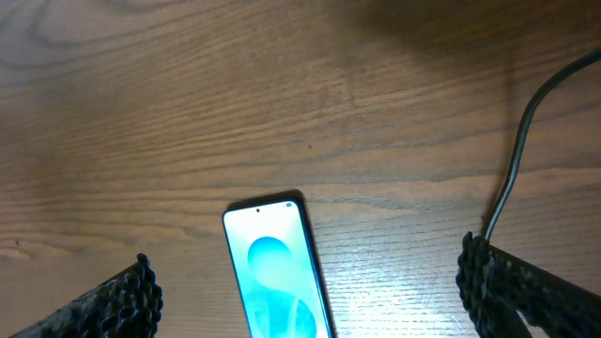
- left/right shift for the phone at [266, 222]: left 2.7 cm
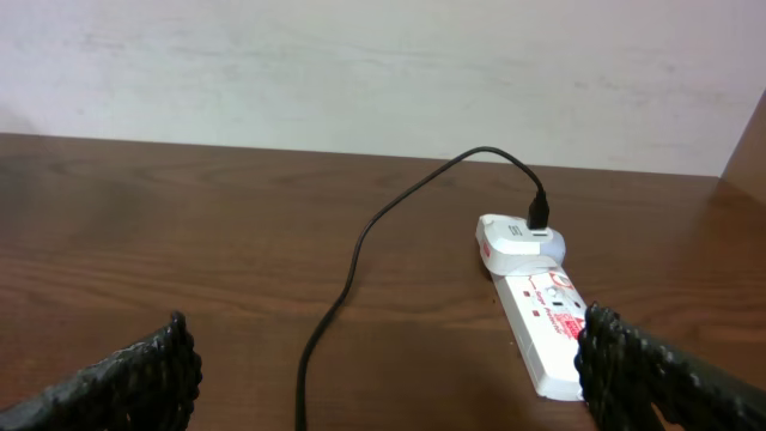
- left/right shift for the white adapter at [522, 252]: right 12.0 cm
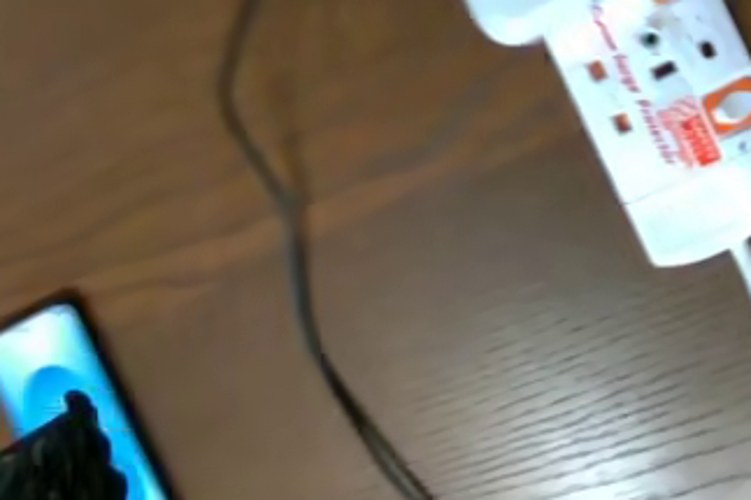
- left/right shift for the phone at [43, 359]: left 22.7 cm
